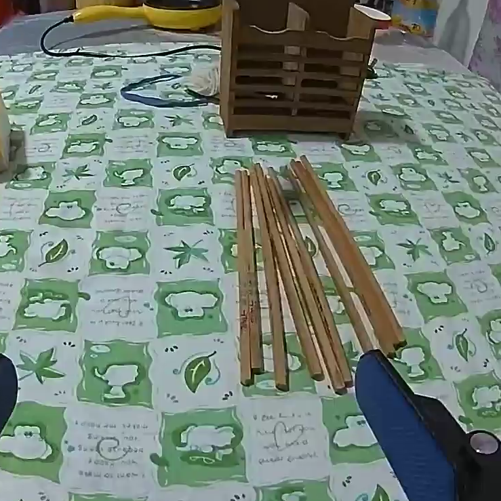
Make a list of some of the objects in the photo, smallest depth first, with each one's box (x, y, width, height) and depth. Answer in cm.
wooden chopstick: [289, 157, 116, 198], 24.9 cm
wooden chopstick: [293, 176, 82, 177], 25.1 cm
wooden chopstick: [268, 169, 78, 224], 26.4 cm
wooden chopstick: [250, 174, 39, 217], 29.1 cm
wooden chopstick: [233, 172, 21, 214], 34.1 cm
wooden chopstick: [251, 164, 72, 216], 35.1 cm

